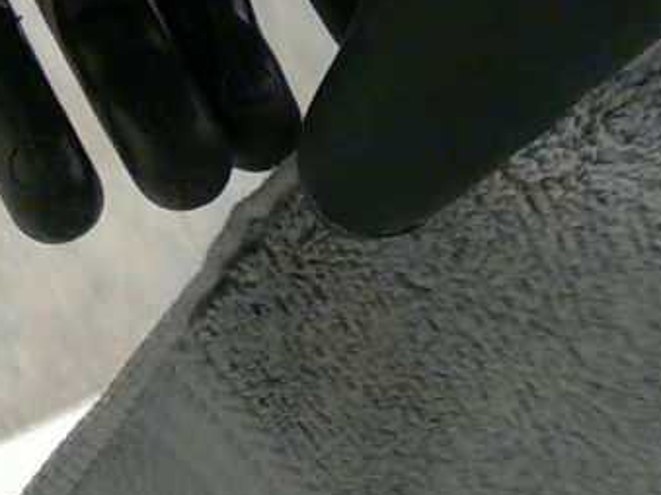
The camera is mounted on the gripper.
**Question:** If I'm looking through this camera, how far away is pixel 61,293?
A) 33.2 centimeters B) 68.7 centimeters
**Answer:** B)

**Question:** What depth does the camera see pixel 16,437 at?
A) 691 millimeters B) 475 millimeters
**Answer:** A)

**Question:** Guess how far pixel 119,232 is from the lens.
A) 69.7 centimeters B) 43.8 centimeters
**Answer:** A)

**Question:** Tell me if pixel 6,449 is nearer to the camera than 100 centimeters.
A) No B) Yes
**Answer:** B)

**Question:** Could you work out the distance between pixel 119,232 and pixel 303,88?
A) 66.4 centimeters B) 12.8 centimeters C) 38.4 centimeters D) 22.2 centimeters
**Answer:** D)

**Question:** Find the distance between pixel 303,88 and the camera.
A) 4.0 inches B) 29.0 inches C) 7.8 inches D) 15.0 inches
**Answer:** B)

